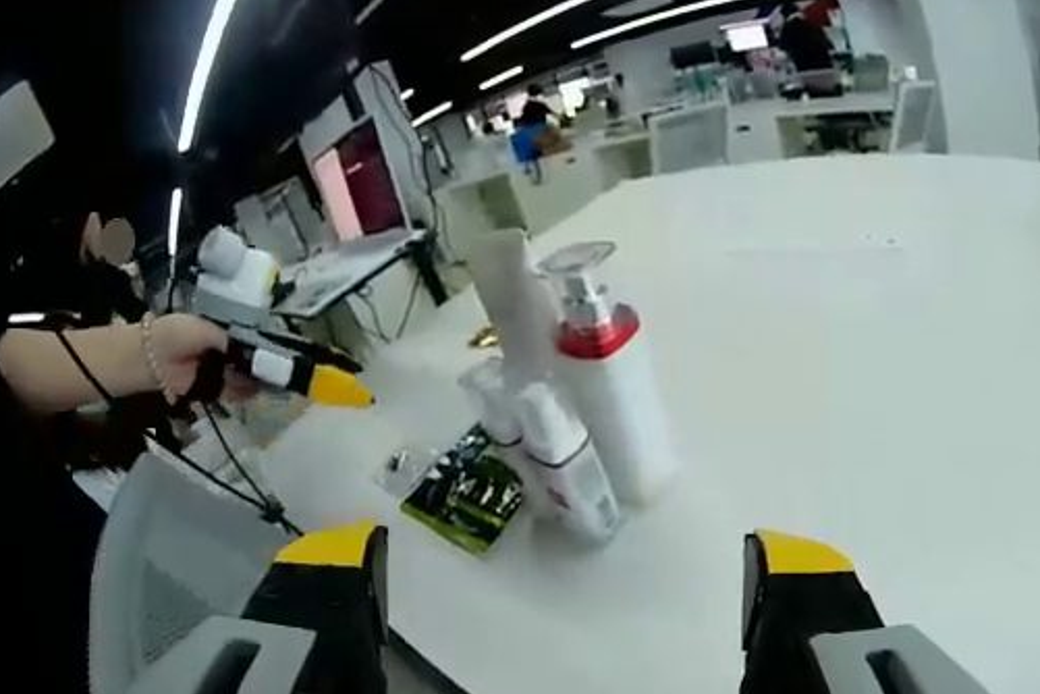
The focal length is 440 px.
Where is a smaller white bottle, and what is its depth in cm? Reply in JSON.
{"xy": [555, 441], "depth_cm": 21.2}
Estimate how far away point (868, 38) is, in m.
3.286
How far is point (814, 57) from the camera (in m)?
3.382
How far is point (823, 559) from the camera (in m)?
0.075
